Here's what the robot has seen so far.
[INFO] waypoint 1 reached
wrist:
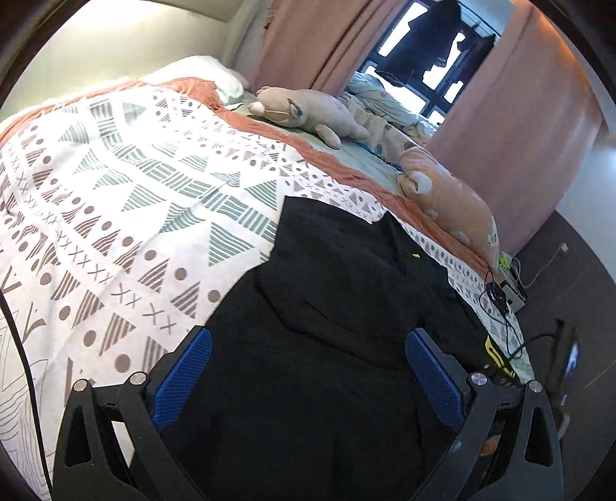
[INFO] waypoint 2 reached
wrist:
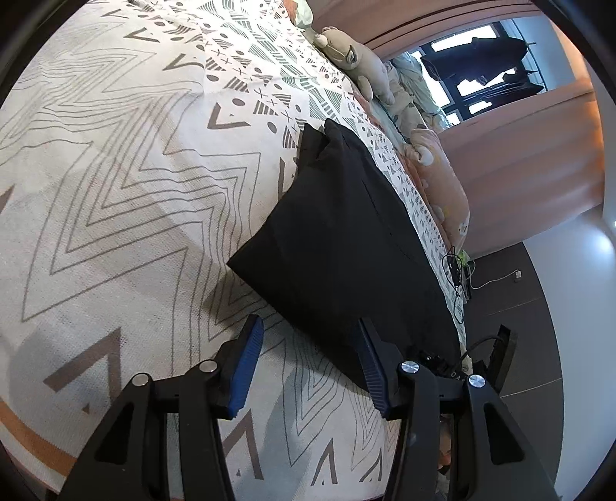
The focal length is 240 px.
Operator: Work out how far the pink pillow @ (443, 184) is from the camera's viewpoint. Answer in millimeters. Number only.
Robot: 979
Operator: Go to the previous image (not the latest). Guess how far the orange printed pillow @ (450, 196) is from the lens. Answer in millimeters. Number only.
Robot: 814
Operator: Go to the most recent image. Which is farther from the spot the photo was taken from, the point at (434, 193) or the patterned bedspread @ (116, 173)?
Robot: point at (434, 193)
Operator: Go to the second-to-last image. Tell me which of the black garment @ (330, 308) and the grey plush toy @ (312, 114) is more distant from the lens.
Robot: grey plush toy
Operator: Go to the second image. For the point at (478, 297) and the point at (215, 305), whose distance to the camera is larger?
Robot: point at (478, 297)
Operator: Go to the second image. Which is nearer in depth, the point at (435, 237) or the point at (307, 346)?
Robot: point at (307, 346)
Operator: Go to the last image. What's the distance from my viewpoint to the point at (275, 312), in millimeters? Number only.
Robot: 150
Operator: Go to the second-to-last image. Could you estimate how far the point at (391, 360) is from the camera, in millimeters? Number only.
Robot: 274
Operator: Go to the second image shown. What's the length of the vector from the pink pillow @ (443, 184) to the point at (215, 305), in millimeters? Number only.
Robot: 1193
